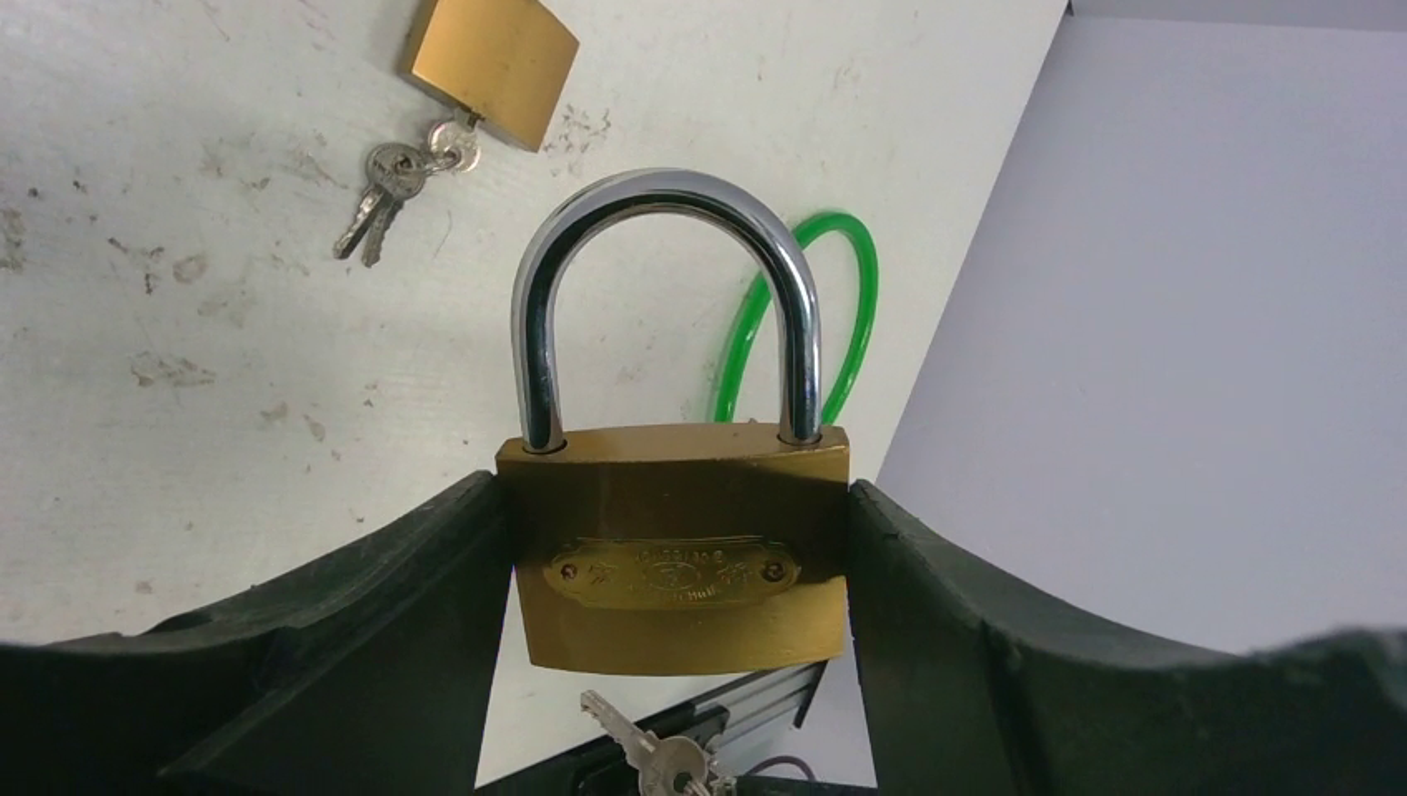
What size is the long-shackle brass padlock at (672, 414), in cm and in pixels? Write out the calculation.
Actual span ≈ 10.0 cm
Edges: (672, 169), (672, 674)
Apparent span = 674 − 169 = 505 px
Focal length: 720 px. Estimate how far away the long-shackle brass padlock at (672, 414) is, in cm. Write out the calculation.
Distance = focal length × actual span ÷ apparent span = 720 × 10.0 ÷ 505 = 14.3 cm
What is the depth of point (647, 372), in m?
0.393
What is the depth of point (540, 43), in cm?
25.4
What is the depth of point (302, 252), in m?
0.233
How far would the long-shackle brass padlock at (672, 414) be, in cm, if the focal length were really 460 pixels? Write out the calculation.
Distance = focal length × actual span ÷ apparent span = 460 × 10.0 ÷ 505 = 9.1 cm
